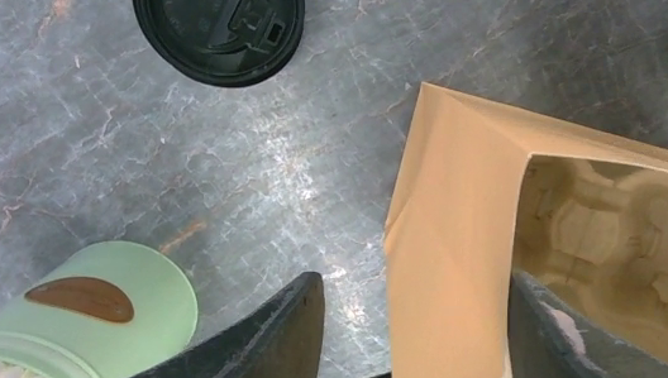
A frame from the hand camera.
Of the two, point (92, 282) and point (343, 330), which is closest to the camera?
In this photo, of point (92, 282) and point (343, 330), the one closer to the camera is point (92, 282).
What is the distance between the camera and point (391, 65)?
Along the camera's viewing axis, point (391, 65) is 38.1 cm out.
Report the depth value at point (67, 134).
From where the picture was taken, point (67, 134) is about 41.1 cm away.
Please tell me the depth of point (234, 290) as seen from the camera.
Along the camera's viewing axis, point (234, 290) is 43.1 cm out.
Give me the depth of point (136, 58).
Point (136, 58) sits 39.4 cm from the camera.
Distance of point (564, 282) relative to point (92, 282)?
In the real scene, point (92, 282) and point (564, 282) are separated by 28.8 cm, point to point.
